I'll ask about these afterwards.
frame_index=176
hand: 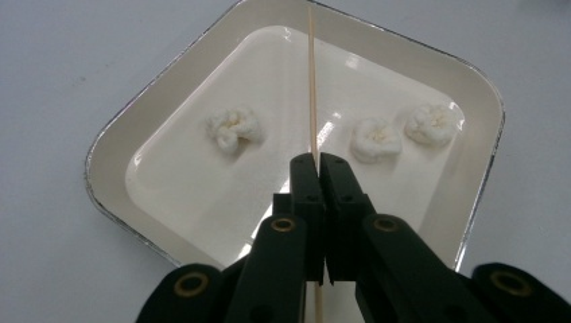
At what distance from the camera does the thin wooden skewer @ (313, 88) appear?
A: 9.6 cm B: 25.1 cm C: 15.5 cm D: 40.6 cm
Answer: C: 15.5 cm
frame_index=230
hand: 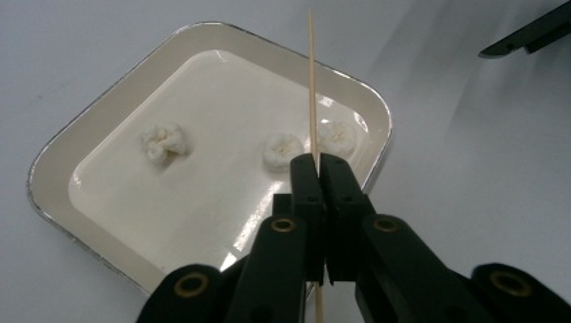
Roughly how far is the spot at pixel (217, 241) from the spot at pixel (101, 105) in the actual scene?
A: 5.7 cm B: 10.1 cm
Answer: B: 10.1 cm
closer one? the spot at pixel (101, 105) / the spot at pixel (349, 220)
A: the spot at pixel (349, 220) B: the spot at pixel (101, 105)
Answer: A: the spot at pixel (349, 220)
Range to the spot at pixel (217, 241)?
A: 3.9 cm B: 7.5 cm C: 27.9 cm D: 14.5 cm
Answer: D: 14.5 cm
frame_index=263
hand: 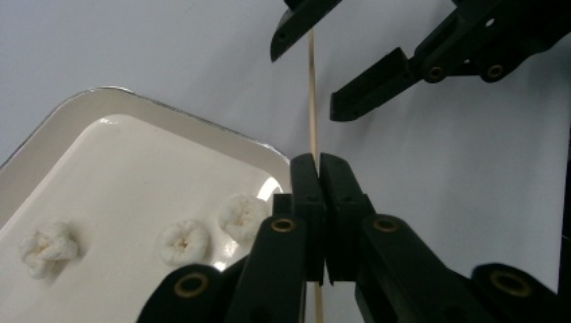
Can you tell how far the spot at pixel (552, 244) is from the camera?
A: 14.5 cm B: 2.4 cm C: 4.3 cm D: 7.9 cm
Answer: A: 14.5 cm
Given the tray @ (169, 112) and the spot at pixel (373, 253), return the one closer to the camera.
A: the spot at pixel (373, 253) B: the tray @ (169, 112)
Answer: A: the spot at pixel (373, 253)
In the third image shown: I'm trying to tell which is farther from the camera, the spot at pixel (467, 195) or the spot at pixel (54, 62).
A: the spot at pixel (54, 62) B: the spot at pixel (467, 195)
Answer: A: the spot at pixel (54, 62)
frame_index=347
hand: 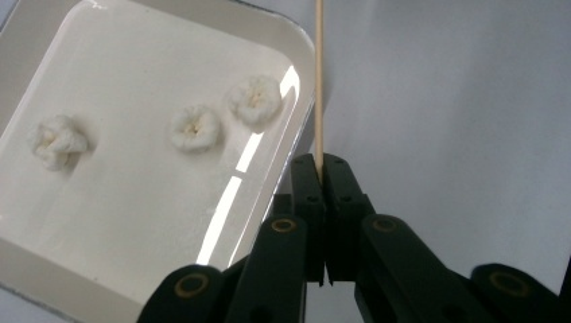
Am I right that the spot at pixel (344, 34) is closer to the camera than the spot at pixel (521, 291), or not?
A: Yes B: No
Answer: B: No
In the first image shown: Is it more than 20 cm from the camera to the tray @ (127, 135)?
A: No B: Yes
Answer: A: No
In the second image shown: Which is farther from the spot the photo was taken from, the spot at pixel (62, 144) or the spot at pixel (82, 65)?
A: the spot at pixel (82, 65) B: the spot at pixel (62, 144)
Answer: A: the spot at pixel (82, 65)
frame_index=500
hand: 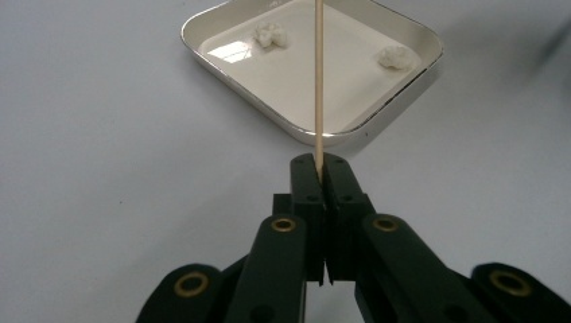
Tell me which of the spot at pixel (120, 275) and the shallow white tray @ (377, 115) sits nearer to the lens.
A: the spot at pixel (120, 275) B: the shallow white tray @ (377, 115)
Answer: A: the spot at pixel (120, 275)
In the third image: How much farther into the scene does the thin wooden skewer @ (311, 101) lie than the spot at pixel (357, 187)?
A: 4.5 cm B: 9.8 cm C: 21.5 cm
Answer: B: 9.8 cm
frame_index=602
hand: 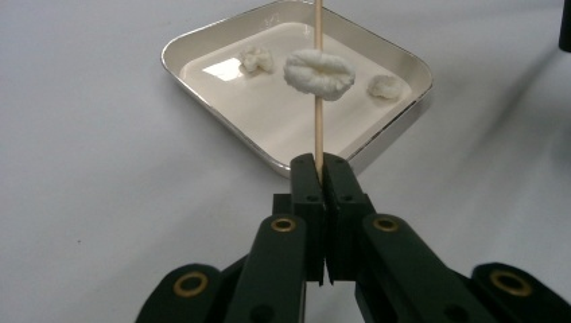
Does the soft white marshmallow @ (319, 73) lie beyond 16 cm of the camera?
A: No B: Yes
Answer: A: No
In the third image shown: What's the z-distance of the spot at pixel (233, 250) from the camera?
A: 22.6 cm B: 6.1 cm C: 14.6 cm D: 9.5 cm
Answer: C: 14.6 cm
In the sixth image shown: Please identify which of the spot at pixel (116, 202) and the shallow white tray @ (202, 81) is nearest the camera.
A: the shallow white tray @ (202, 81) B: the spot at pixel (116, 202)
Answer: B: the spot at pixel (116, 202)
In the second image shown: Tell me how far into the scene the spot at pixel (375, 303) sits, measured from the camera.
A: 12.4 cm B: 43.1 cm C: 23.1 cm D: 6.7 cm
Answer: D: 6.7 cm
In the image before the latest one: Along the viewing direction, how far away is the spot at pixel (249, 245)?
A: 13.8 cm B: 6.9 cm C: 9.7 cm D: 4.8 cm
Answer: A: 13.8 cm
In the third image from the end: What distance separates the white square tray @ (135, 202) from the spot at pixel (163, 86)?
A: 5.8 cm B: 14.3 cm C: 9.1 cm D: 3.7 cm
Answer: A: 5.8 cm
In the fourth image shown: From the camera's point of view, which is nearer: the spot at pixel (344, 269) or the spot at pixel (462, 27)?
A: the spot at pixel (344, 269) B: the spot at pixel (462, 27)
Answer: A: the spot at pixel (344, 269)
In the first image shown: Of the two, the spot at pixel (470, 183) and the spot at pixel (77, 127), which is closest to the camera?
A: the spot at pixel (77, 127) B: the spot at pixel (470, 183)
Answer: B: the spot at pixel (470, 183)
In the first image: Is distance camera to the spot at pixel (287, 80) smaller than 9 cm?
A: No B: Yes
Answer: A: No
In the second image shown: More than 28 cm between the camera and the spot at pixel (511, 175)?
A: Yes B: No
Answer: B: No
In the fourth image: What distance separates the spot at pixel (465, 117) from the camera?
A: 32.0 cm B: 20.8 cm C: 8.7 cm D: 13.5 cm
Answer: D: 13.5 cm
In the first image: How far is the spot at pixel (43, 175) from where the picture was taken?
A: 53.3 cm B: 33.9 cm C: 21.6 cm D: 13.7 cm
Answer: D: 13.7 cm
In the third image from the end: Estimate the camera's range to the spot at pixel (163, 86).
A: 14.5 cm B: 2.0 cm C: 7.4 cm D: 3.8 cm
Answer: A: 14.5 cm
